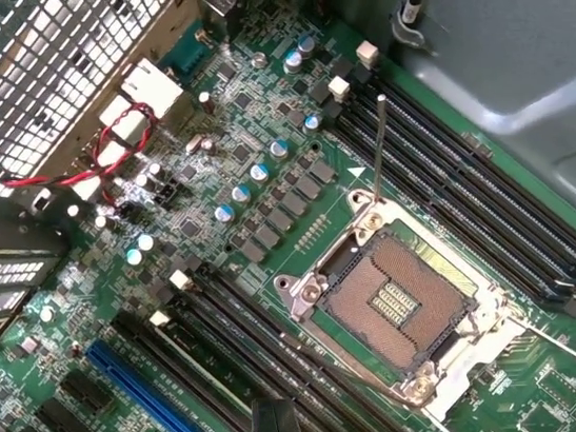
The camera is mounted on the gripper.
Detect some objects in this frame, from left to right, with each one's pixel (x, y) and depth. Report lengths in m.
- cylindrical capacitor: [134, 257]; 0.207 m
- cylindrical capacitor: [142, 180]; 0.202 m
- cylindrical capacitor: [205, 100]; 0.199 m
- cylindrical capacitor: [225, 214]; 0.202 m
- cylindrical capacitor: [241, 193]; 0.201 m
- cylindrical capacitor: [259, 173]; 0.201 m
- cylindrical capacitor: [279, 148]; 0.200 m
- cylindrical capacitor: [293, 62]; 0.200 m
- cylindrical capacitor: [306, 43]; 0.199 m
- cylindrical capacitor: [312, 123]; 0.199 m
- black PCIe slot: [540, 238]; 0.196 m

